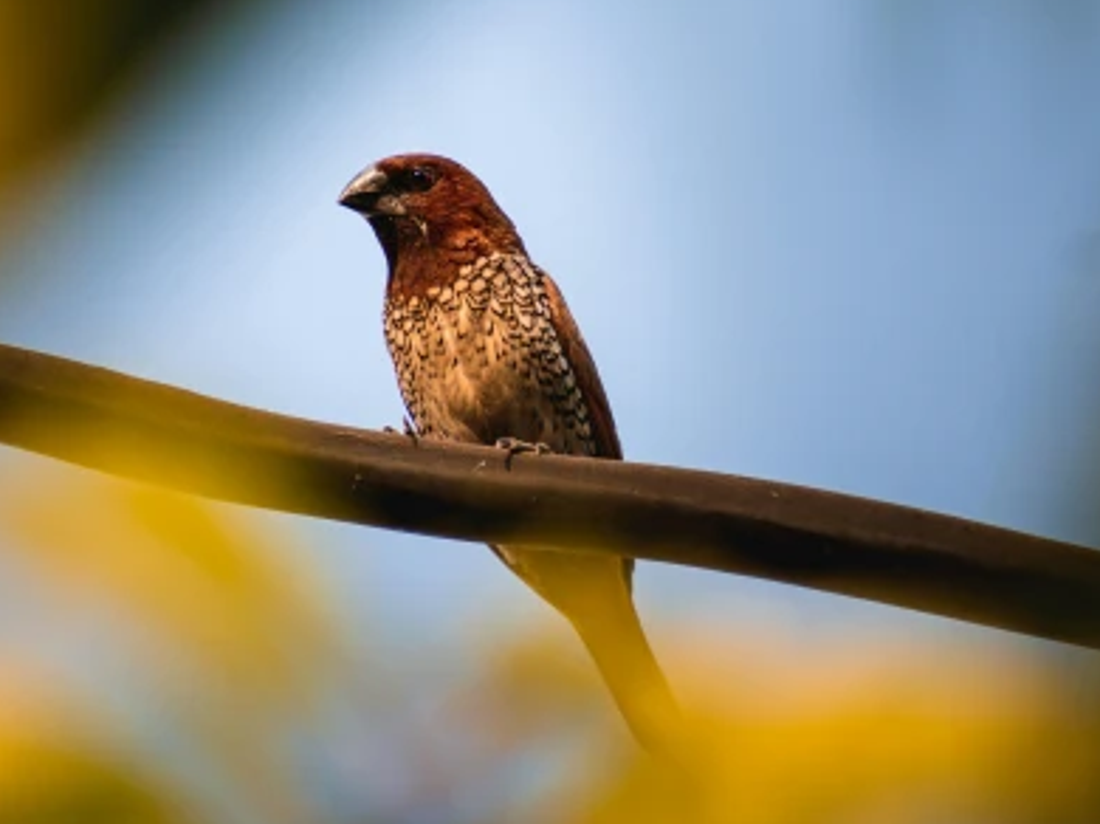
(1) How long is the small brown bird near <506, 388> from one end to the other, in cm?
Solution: Best guess, 10.8 cm.
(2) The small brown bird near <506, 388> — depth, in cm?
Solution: The camera is 54.1 cm from the small brown bird near <506, 388>.
